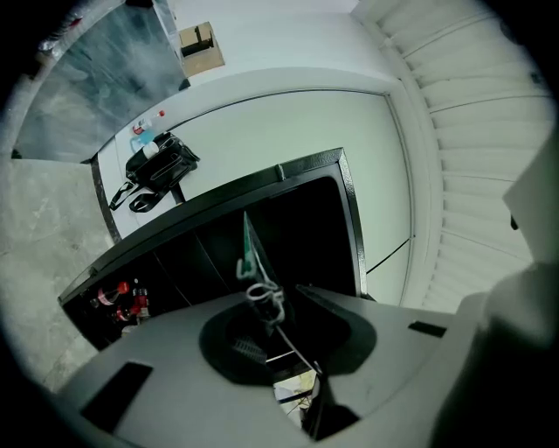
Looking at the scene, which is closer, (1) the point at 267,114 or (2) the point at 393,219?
(1) the point at 267,114

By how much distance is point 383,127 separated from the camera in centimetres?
93.9

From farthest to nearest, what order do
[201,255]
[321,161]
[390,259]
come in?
1. [390,259]
2. [201,255]
3. [321,161]

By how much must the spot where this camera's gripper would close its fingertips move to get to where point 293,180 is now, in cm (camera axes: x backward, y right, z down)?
(-6.1, 0.7, -11.0)

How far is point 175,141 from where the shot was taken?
419mm

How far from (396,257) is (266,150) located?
1883 millimetres

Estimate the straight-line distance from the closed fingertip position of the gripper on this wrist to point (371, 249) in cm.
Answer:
140.0

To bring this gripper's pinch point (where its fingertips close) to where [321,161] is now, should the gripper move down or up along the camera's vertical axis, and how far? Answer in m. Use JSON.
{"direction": "up", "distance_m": 0.142}

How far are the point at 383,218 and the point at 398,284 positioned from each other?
1.367 m

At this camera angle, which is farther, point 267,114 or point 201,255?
point 267,114

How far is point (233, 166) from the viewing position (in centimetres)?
72.2

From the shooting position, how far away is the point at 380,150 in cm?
96.8

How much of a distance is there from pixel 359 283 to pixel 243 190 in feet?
0.964

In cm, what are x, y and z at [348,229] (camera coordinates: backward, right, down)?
(-21.0, 11.3, 1.1)

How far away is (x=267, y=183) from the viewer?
0.535 feet

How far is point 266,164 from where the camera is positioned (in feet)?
2.510

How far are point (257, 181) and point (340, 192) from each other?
126 mm

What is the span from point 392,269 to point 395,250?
29.7 cm

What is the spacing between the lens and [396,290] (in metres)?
1.571

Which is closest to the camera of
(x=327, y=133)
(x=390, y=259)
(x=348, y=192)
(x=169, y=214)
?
(x=169, y=214)

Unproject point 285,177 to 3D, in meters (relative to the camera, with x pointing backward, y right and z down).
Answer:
(-0.166, 0.005, -0.060)

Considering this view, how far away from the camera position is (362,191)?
38.89 inches

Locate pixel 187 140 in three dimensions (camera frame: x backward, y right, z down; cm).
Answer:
(-62.5, -57.6, -50.7)

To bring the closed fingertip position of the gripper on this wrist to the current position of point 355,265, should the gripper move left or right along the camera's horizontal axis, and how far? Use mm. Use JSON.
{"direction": "right", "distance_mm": 136}

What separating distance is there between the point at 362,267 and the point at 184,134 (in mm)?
1068

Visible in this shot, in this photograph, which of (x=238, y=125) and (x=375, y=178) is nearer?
(x=238, y=125)

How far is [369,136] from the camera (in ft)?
2.994
